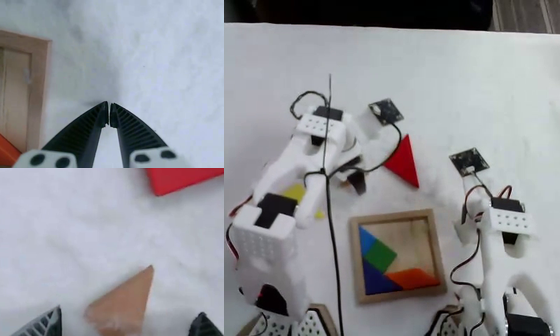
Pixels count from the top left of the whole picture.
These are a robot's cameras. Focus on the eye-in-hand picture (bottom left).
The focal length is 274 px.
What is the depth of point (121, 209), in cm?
11.0
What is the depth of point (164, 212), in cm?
11.0
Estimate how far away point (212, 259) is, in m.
0.115
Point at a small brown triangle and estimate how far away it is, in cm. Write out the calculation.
Position in the image: (122, 313)
Edge pixels: (88, 305), (143, 317)
Size in pixels = sqrt((143 - 88)^2 + (317 - 305)^2) = 56 px
True size ≈ 2.5 cm
Depth = focal length * true size / size in pixels = 274 * 2.5 / 56 = 12.2 cm
